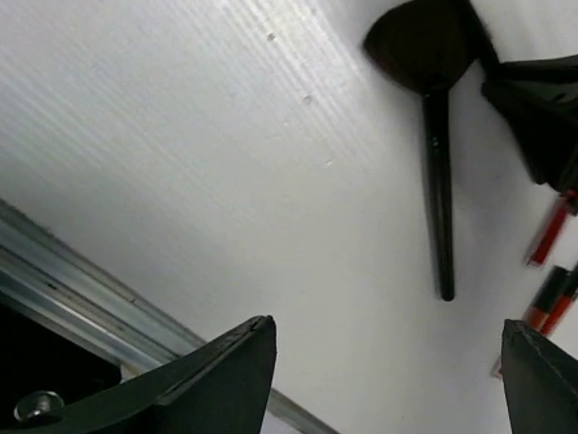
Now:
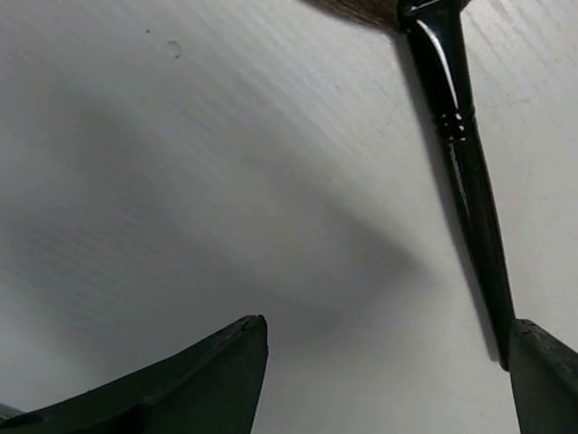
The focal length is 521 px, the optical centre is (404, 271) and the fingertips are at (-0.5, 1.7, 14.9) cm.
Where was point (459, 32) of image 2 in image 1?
[448, 100]
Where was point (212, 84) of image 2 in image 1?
[325, 117]
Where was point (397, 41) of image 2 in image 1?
[418, 100]
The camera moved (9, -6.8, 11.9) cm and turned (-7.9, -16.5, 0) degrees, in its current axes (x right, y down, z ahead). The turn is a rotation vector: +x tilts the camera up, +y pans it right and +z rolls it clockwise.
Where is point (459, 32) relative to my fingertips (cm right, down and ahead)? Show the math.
Match in image 1: (448, 100)
Lens distortion: small
With the camera's turn undone = (448, 100) rotated by (7.9, 16.5, 0) degrees = (615, 0)
Parallax in x = 615 - 459 = 156 px
Pixels from centre = 615 - 404 = 211 px
Depth = (focal length × move right - pixels from centre × move ahead) / parallax = (521 × 9 - 211 × 11.9) / 156 = (4689 - 2510.9) / 156 = 2178.1 / 156 = 14.0 cm
Right of the camera = (x - centre x) × depth / focal length = (459 - 404) × 14.0 / 521 = 1.5 cm
Down from the camera = (y - centre y) × depth / focal length = (32 - 271) × 14.0 / 521 = -6.4 cm
From the fingertips = (right, down, depth) - fingertips = (1.5, -6.4, 14.0) - (-0.5, 1.7, 14.9) = (2.0, -8.1, -0.9) cm
Between the fingers? no
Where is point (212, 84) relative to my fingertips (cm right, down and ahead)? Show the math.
Match in image 1: (325, 117)
Lens distortion: small
With the camera's turn undone = (325, 117) rotated by (7.9, 16.5, 0) degrees = (476, 35)
Parallax in x = 476 - 212 = 264 px
Pixels from centre = 476 - 404 = 72 px
Depth = (focal length × move right - pixels from centre × move ahead) / parallax = (521 × 9 - 72 × 11.9) / 264 = (4689 - 856.8) / 264 = 3832.2 / 264 = 14.5 cm
Right of the camera = (x - centre x) × depth / focal length = (212 - 404) × 14.5 / 521 = -5.3 cm
Down from the camera = (y - centre y) × depth / focal length = (84 - 271) × 14.5 / 521 = -5.2 cm
From the fingertips = (right, down, depth) - fingertips = (-5.3, -5.2, 14.5) - (-0.5, 1.7, 14.9) = (-4.8, -6.9, -0.4) cm
Between the fingers? no
